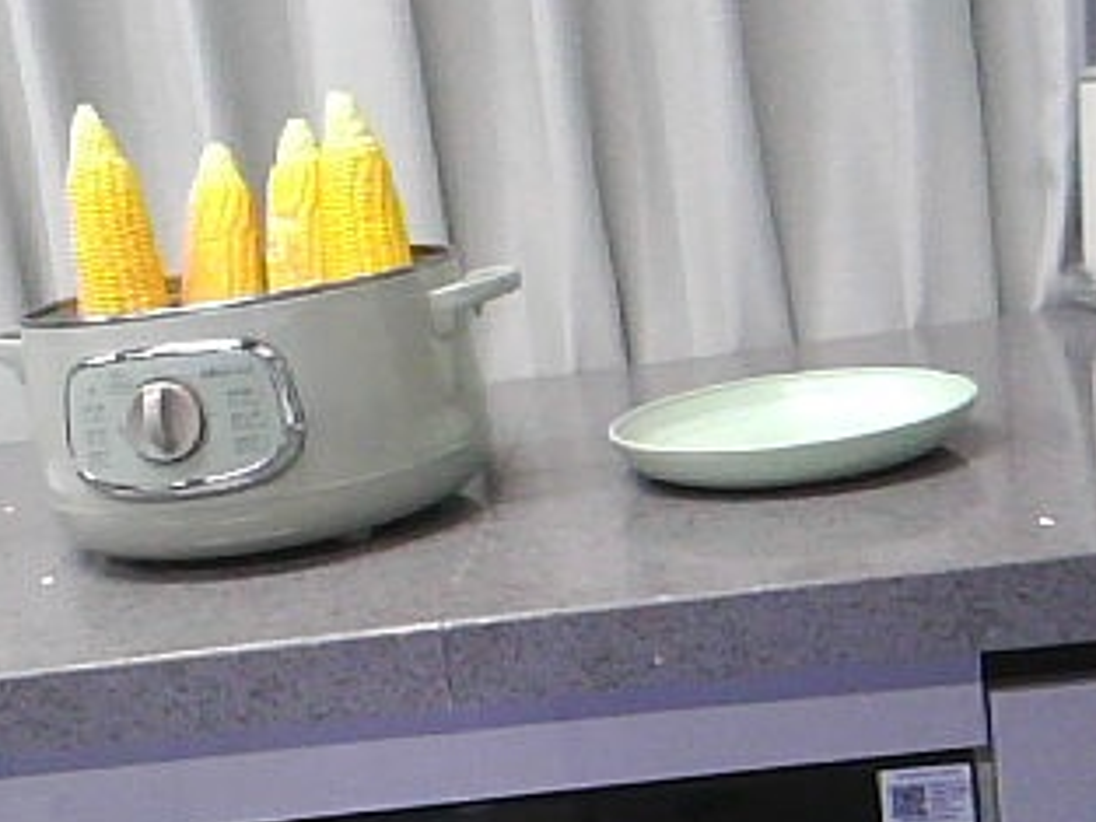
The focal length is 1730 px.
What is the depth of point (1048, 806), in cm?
76.3
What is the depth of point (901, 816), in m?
0.773
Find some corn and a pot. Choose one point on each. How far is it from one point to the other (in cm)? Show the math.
Corn: pixel (117, 250), depth ≈ 96.3 cm
Pot: pixel (309, 414), depth ≈ 85.6 cm
Difference across the image ≈ 15.6 cm
Depth difference = 96.3 − 85.6 = 10.7 cm
Distance = √(difference across the image² + depth difference²) = √(15.6² + 10.7²) = 18.9 cm
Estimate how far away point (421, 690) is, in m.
0.757
